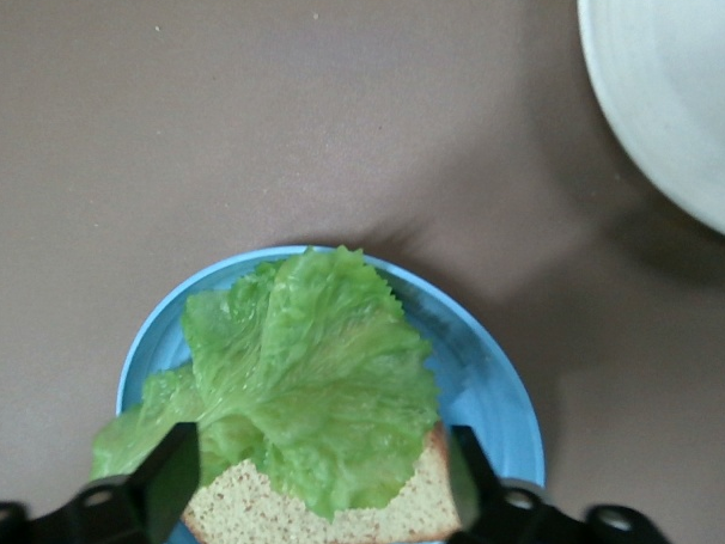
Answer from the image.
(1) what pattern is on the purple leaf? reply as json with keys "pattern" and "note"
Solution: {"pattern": null, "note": "the leaf is green, not purple, and has no printed pattern, just natural veins and ruffles"}
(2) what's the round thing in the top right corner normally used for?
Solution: it looks like a plate, which is normally used for holding or serving food.
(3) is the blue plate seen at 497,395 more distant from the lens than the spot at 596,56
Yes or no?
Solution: yes
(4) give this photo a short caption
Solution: lettuce on bread between gripper jaws
